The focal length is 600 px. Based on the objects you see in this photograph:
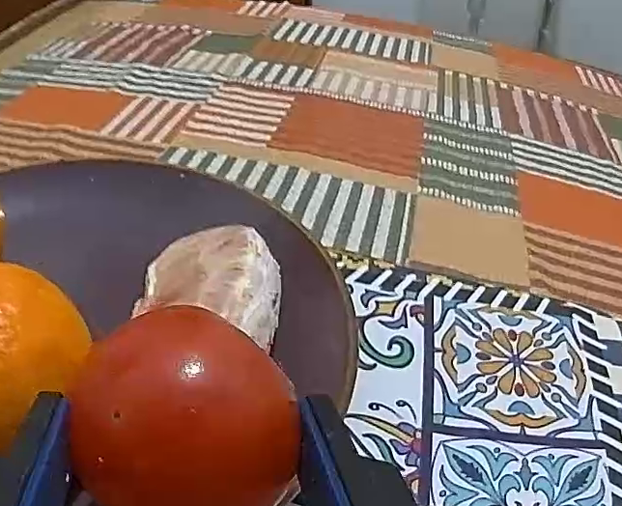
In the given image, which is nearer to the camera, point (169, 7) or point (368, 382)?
point (368, 382)

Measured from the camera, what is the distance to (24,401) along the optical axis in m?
0.116

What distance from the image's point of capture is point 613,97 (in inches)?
40.25

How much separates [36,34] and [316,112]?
0.606 m

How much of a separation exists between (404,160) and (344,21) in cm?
54.9

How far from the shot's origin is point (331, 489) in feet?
0.288

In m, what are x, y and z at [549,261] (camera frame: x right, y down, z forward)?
(0.248, 0.007, 0.584)

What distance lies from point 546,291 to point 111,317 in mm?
462

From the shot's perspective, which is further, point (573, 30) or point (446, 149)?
point (573, 30)

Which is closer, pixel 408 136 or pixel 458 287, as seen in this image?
pixel 458 287

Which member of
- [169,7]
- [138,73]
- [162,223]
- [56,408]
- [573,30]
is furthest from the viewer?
[573,30]

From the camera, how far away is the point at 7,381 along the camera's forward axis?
115mm

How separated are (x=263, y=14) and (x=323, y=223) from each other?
0.704 meters

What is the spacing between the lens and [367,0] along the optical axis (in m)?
1.930

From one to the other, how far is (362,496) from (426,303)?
0.155 meters

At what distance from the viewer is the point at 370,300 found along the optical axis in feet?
0.760

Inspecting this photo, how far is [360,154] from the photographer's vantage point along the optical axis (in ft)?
2.331

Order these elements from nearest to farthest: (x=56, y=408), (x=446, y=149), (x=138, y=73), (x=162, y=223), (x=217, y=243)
(x=56, y=408)
(x=217, y=243)
(x=162, y=223)
(x=446, y=149)
(x=138, y=73)

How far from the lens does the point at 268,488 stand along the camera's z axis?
4.20 inches

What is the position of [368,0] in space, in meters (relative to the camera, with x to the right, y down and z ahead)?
(0.228, -0.857, 1.928)

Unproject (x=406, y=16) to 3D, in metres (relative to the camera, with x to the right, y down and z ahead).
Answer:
(0.354, -0.799, 1.935)

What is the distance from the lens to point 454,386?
0.202 meters

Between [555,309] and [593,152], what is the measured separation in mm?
671
